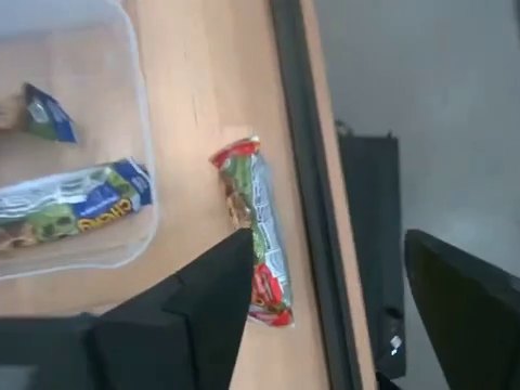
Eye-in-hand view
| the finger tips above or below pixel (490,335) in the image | above |
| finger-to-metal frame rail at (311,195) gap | 14.2 centimetres |
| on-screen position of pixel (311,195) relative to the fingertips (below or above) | above |
